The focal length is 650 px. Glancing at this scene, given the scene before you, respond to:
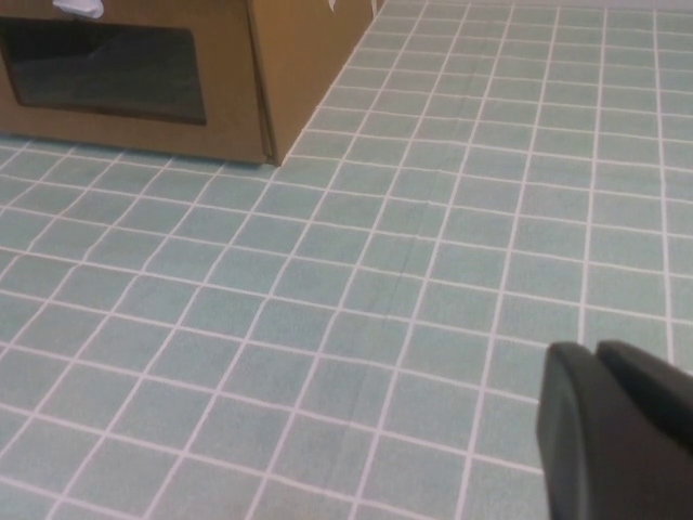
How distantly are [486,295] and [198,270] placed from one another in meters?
0.193

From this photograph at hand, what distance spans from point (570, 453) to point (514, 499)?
0.253 m

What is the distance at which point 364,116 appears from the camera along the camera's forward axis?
0.589m

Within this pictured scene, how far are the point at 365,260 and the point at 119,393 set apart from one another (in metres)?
0.176

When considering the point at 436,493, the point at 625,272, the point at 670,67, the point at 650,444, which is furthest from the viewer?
the point at 670,67

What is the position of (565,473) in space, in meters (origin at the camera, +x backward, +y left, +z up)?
(-0.069, -0.024, -0.022)

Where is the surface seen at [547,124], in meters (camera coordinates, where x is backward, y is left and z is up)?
(-0.555, -0.176, 0.121)

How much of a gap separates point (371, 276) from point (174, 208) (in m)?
0.173

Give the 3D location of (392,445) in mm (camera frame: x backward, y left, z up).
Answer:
(-335, -28, -91)

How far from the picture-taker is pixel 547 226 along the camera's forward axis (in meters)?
0.455

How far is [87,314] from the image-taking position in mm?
423

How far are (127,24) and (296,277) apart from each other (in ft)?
0.759

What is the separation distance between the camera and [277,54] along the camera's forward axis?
0.502 m

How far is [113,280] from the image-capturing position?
44.7 centimetres

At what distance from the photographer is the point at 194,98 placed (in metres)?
0.512

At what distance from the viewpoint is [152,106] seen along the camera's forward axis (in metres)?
0.529

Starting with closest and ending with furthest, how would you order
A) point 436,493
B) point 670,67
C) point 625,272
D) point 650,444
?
point 650,444 → point 436,493 → point 625,272 → point 670,67

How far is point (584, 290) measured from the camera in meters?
0.408

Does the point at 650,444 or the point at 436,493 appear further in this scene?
the point at 436,493

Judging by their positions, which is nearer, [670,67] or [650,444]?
[650,444]

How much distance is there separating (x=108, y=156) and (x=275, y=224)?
187mm

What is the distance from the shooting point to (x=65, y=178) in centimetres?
54.8

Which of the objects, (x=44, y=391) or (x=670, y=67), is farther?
(x=670, y=67)
